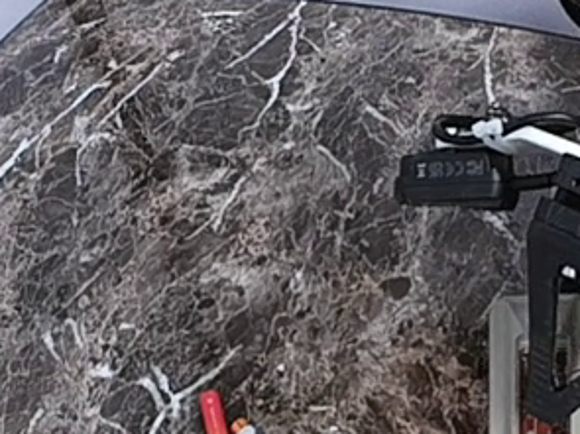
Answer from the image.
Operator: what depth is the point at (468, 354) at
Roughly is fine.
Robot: The depth is 0.33 metres.
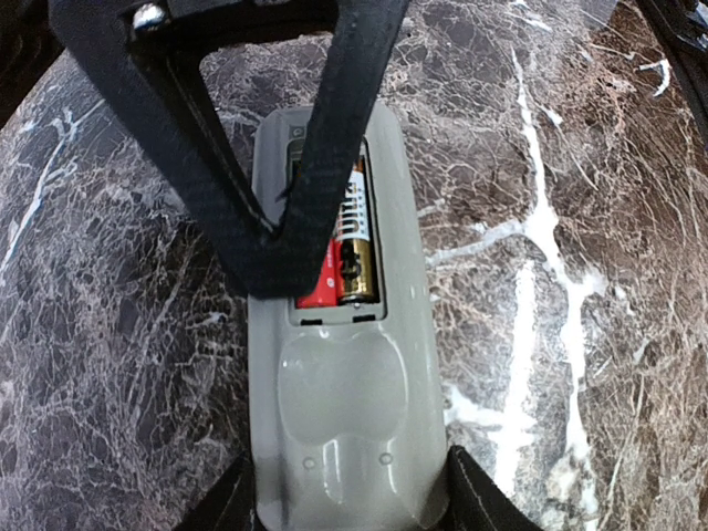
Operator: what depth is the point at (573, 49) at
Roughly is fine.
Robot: The depth is 0.15 metres.
